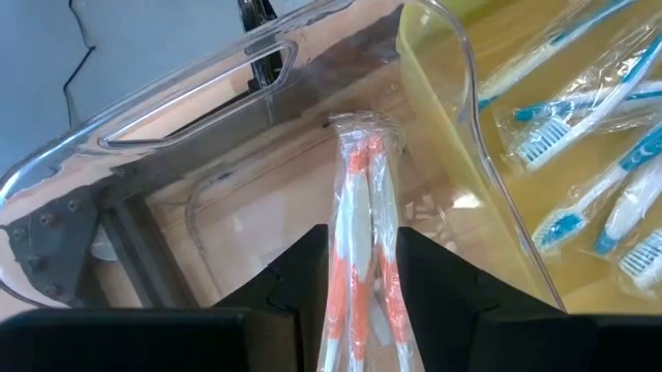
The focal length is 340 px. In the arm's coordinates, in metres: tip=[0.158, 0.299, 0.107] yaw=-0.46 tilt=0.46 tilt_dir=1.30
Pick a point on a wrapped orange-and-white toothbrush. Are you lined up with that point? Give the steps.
Wrapped orange-and-white toothbrush: at (354, 221)
Going straight down, the gripper lands at: (364, 238)
Offset right in the image ~ -0.005 m
Offset up in the image ~ 0.009 m
Image right, in the arm's axes = (cos(yaw), sin(yaw)) = (cos(-0.46), sin(-0.46)) = (0.896, -0.444)
Image up, in the arm's axes = (-sin(yaw), cos(yaw)) = (0.444, 0.896)
Move = offset right * image right + offset up * image up = -0.005 * (0.896, -0.444) + 0.009 * (0.444, 0.896) = (0.000, 0.010) m
New position = tip + move = (0.158, 0.299) + (0.000, 0.010) = (0.158, 0.309) m
Length of the move = sqrt(0.000**2 + 0.010**2) = 0.010 m
Lined up (within 0.02 m)? 0.010 < 0.02, so yes
